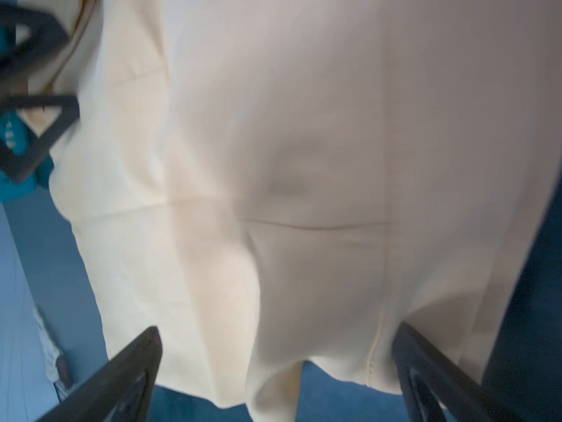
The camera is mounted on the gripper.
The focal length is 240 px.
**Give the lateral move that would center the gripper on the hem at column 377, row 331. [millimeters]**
42 right

